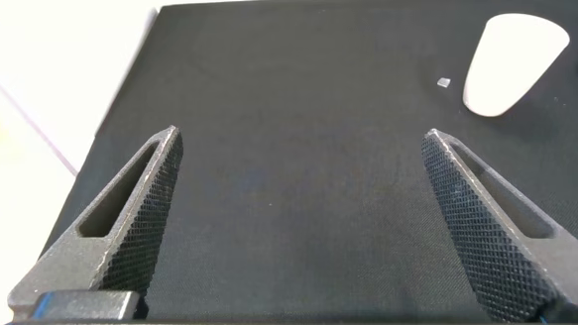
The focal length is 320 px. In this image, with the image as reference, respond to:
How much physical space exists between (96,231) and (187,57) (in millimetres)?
510

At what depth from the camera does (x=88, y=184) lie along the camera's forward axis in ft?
1.229

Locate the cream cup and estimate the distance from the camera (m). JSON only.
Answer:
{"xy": [512, 62], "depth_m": 0.349}

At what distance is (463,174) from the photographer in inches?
3.82

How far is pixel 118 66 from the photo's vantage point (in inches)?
19.66

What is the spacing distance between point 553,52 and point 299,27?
376 millimetres

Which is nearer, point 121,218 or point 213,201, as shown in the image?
point 121,218

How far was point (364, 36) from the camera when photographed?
0.553 meters

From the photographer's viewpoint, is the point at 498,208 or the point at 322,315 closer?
the point at 498,208

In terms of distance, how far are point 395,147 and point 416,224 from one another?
4.06 inches

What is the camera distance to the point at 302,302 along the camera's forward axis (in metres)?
0.286

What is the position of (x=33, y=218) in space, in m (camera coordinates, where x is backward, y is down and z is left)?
(-0.372, 0.068, 0.311)

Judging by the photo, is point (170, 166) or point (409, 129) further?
point (409, 129)

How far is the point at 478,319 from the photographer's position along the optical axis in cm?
27.3

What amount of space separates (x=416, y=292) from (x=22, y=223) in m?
0.442

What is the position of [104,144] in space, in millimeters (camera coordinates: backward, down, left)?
(-415, -25, 247)

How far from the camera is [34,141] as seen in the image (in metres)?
0.363

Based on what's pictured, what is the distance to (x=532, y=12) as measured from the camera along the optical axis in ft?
1.907
